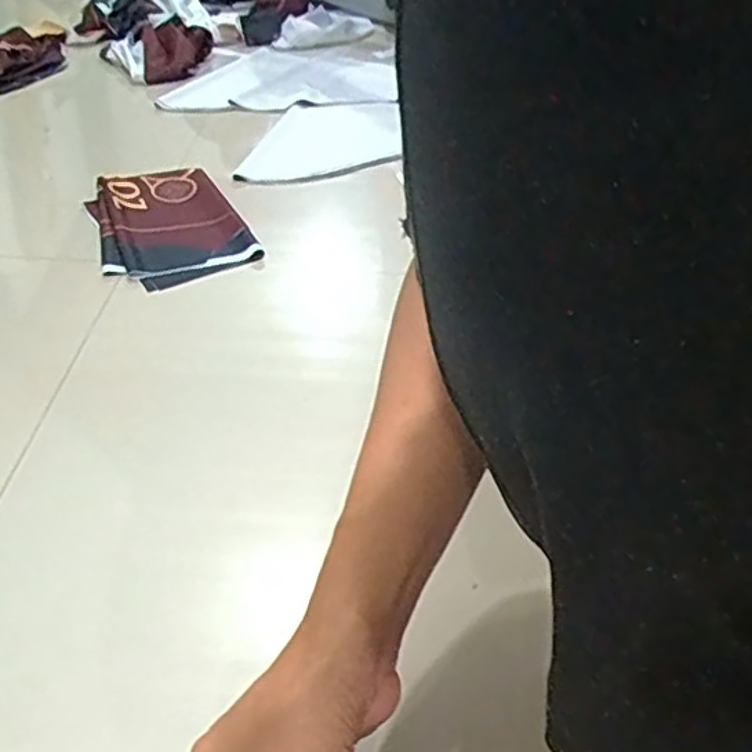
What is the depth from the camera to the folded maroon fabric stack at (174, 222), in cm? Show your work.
Opposite edges: (99, 246), (262, 246)
Real span across the line of sight ≈ 19.0 cm
Span in pixels = 262 - 99 = 163 px
Focal length ≈ 770 px
Distance from the camera = focal length · real span / span in pixels = 770 · 19.0 / 163 = 89.8 cm
